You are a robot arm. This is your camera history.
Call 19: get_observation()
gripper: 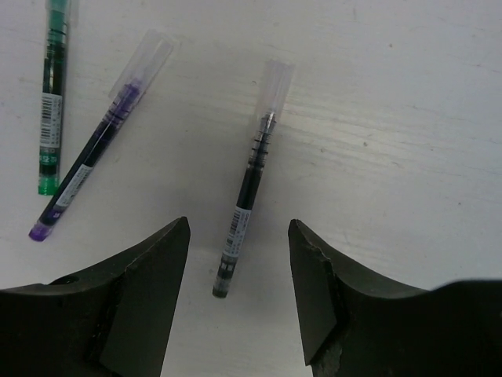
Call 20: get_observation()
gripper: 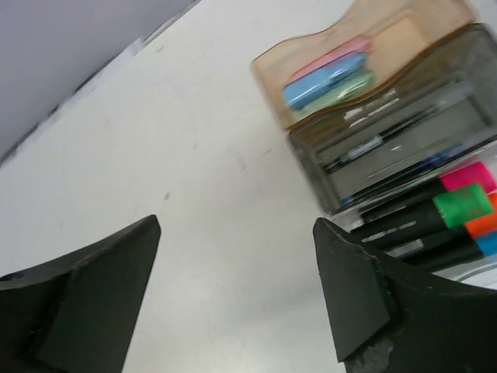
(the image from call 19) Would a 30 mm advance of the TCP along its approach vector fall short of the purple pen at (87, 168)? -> yes
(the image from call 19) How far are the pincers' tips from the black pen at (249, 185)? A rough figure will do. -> roughly 35 mm
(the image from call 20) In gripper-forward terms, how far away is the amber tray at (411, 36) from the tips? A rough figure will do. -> roughly 218 mm
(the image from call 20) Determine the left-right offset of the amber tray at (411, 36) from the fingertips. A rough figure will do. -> right: 162 mm
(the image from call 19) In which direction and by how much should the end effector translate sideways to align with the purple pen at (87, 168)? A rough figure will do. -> left: 89 mm
